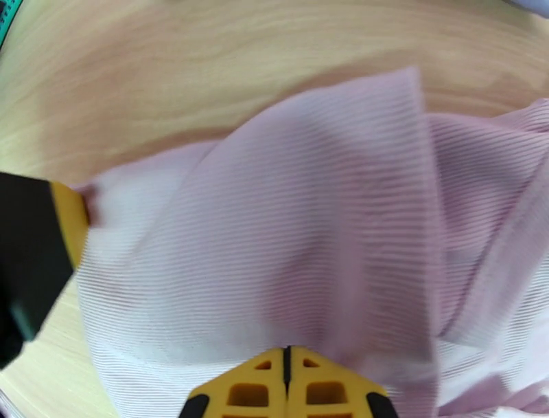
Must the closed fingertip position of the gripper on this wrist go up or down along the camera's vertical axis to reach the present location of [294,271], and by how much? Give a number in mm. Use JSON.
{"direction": "up", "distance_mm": 30}

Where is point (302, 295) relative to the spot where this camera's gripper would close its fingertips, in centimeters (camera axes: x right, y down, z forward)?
(0.4, -2.1, 1.0)

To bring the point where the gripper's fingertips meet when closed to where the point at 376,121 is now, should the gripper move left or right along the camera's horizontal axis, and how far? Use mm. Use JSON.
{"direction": "right", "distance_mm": 26}

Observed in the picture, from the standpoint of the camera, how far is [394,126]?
0.263ft

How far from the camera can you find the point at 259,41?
10.1 centimetres

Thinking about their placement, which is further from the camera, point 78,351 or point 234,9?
point 78,351

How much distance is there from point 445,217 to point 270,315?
0.241 feet

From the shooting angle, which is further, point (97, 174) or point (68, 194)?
point (97, 174)

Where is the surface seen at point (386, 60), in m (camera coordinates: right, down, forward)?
(0.040, -0.061, 0.095)

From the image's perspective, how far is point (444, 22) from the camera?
0.289 ft

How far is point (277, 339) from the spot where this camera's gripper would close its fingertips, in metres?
0.014

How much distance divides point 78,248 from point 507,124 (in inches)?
7.20

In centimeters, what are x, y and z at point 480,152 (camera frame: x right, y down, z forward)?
(7.2, -2.4, 8.5)

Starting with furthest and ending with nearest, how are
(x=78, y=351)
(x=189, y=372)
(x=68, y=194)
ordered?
(x=78, y=351)
(x=189, y=372)
(x=68, y=194)

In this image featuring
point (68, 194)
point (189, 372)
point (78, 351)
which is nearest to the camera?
point (68, 194)

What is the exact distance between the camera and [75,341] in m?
0.134

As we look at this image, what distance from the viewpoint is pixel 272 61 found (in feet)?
0.334

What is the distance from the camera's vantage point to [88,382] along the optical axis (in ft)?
0.451

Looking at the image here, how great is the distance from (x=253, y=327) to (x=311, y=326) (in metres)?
0.022

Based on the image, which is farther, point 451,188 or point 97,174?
point 97,174

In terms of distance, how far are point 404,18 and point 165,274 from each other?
145 mm

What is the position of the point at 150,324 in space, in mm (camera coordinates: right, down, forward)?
(-57, 46, 108)

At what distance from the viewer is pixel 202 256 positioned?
0.101m

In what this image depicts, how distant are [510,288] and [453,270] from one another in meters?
0.033

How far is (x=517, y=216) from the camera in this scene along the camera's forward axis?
8.6 cm

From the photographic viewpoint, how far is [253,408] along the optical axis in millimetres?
57

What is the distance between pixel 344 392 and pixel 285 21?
13.3 cm
